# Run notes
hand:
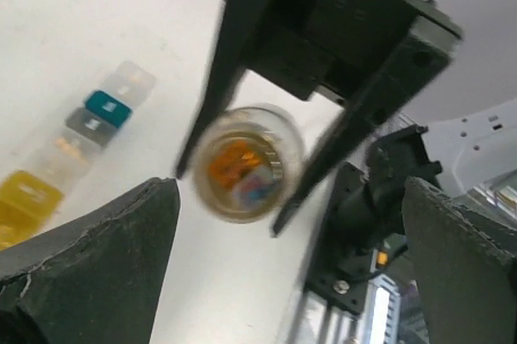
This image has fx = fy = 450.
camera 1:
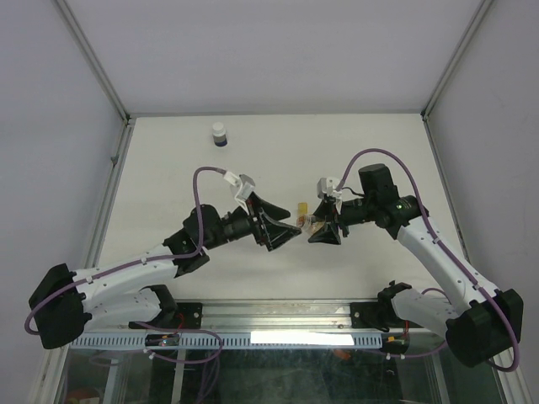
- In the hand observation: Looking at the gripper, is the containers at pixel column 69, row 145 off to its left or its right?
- Left, I think.
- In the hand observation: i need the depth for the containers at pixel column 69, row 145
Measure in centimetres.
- Close to 37.6 cm.
